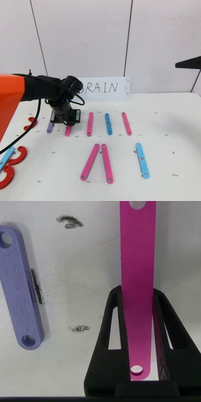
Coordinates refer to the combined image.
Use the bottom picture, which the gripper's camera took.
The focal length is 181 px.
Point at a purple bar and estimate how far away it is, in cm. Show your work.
Position in the image: (17, 287)
Opposite edges: (2, 225), (36, 348)
Span in the image = √((36 − 2)² + (348 − 225)²) = 128 px
True span ≈ 8.7 cm
Depth = focal length × true span / span in the image = 181 × 8.7 / 128 = 12.3 cm
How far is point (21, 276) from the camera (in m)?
0.119
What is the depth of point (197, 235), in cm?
11.8
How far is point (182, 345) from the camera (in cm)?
8.6
